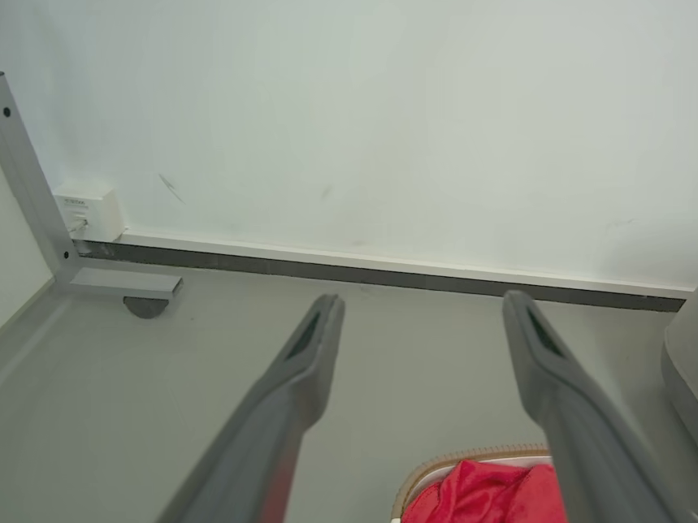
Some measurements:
How far is the spot at column 431, row 88 from me, looking through this camera? Answer: ~614 mm
What's the depth of the spot at column 279, row 299 in this frame? Answer: ~796 mm
What is the true 3D distance from the spot at column 431, row 88 to the spot at column 77, row 262? Answer: ~639 mm
How far would I have to move to get from the spot at column 480, row 218 to the spot at column 587, row 291 in a straight line? Answer: ~318 mm
Report the depth value at the spot at column 123, row 132. Answer: ~721 mm
Has the spot at column 480, row 218 got more than 1000 mm of space between it and the camera? Answer: no
